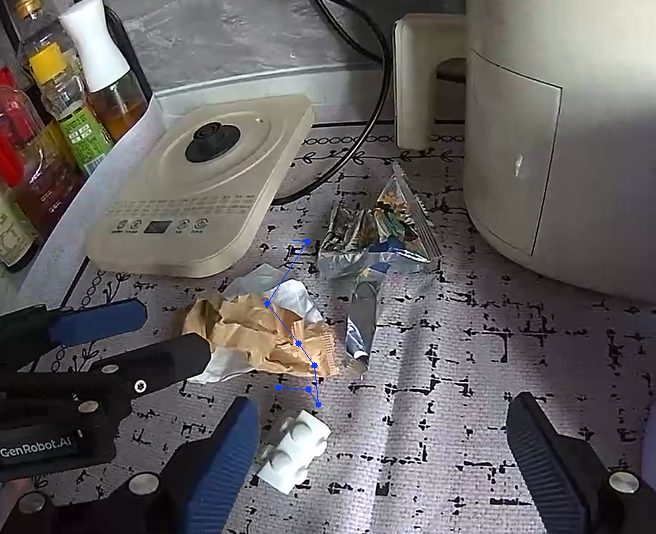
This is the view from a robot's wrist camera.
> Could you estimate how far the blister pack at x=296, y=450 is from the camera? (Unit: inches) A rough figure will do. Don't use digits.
Eight inches.
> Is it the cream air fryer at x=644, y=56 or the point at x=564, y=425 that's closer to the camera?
The cream air fryer at x=644, y=56.
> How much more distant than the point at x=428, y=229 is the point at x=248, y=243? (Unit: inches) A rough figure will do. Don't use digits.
Two inches.
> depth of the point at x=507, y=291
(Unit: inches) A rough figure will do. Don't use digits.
Ten inches.
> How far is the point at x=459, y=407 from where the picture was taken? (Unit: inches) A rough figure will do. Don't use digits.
Eight inches.
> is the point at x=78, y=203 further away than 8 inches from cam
Yes.
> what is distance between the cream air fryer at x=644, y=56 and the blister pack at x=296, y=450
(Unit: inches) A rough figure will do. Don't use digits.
Nine inches.
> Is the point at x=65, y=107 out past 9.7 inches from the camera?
Yes.
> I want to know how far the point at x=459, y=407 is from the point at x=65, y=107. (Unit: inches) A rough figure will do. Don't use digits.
Eighteen inches.
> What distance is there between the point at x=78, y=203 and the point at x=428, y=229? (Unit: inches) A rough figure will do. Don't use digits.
Fourteen inches.
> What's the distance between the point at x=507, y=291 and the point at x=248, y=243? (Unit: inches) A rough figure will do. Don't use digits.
Seven inches.
